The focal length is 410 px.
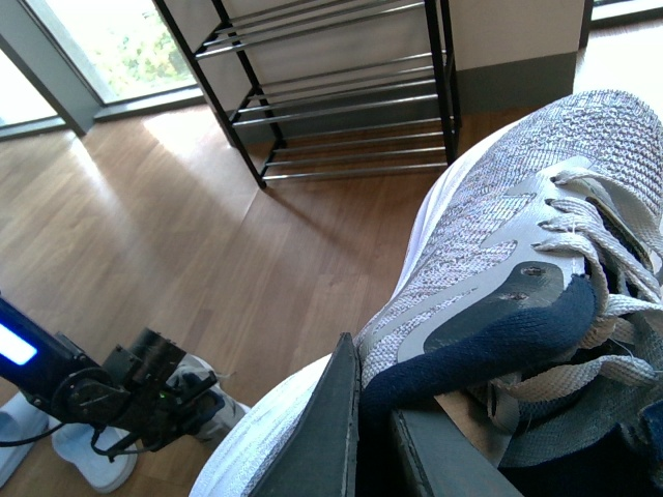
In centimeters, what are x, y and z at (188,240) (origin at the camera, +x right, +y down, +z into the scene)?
(-39.0, -3.4, 111.6)

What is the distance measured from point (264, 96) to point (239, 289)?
20.43 inches

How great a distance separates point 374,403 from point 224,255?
3.267ft

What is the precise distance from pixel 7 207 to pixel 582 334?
6.735 feet

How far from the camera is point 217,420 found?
59.5cm

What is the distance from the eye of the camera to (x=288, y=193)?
110.4cm

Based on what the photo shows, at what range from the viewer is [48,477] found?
859mm

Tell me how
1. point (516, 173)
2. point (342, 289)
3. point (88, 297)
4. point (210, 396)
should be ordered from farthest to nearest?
point (88, 297), point (342, 289), point (210, 396), point (516, 173)

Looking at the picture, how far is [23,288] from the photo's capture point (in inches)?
48.20

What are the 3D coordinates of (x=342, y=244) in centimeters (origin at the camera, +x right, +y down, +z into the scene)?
(2.3, -1.9, 92.1)

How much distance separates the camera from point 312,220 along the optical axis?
100.4 cm

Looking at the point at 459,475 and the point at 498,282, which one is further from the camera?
the point at 498,282

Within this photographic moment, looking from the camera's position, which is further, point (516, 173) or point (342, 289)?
point (342, 289)

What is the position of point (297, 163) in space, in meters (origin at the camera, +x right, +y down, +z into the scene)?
(-0.091, -0.241, 1.101)

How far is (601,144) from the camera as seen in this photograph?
133 mm

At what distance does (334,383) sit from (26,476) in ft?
3.70

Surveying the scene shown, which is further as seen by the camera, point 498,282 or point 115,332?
point 115,332

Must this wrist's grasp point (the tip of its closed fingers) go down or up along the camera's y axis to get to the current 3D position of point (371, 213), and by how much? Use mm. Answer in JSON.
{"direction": "up", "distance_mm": 113}

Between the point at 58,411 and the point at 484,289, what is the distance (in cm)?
49.6

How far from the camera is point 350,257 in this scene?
0.89 metres

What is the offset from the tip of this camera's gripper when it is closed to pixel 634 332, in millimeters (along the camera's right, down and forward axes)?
(69, -2, 4)

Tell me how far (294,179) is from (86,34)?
1.17m

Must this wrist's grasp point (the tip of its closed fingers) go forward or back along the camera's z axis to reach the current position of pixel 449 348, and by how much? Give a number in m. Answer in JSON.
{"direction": "back", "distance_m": 0.028}

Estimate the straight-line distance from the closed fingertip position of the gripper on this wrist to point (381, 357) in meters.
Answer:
0.02

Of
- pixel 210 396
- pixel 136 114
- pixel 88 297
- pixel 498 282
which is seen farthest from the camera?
pixel 136 114

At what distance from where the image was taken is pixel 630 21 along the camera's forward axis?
3.044 feet

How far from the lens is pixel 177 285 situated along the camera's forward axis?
1.02m
